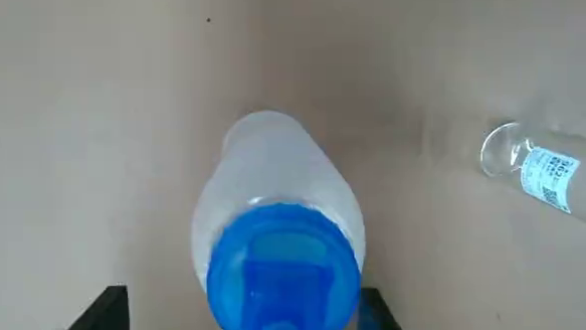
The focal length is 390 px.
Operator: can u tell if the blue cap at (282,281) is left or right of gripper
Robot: right
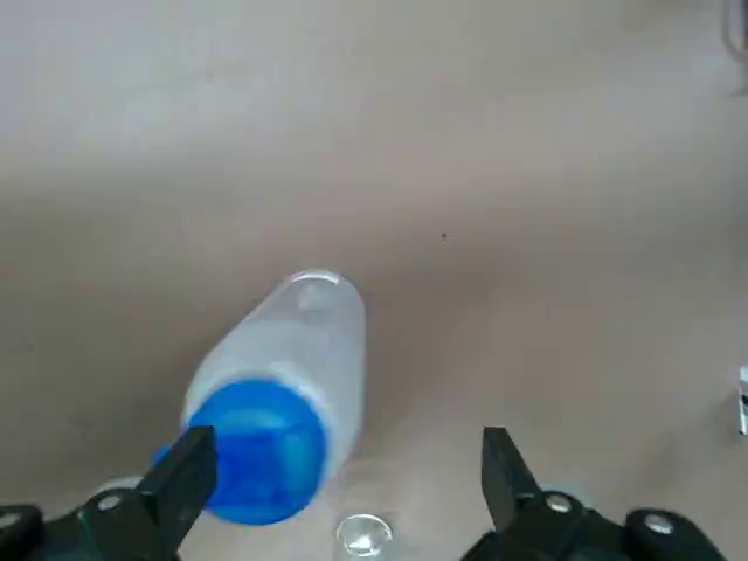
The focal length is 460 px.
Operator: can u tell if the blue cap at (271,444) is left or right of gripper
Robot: left
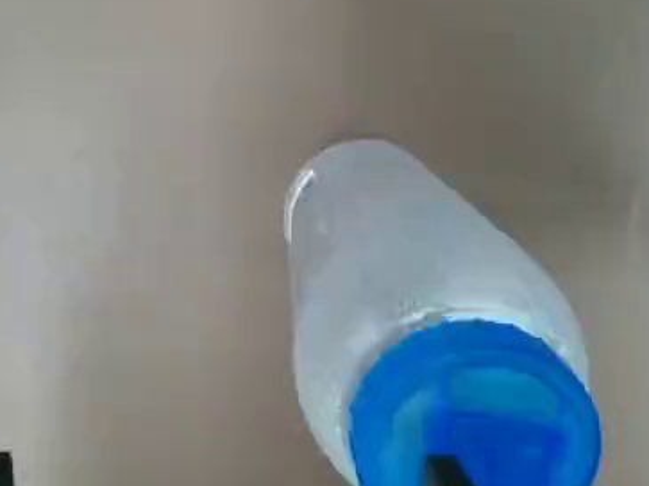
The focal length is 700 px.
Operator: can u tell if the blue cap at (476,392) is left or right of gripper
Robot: right
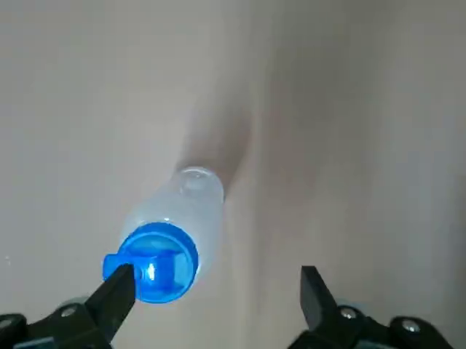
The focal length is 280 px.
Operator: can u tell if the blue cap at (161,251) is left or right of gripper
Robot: left
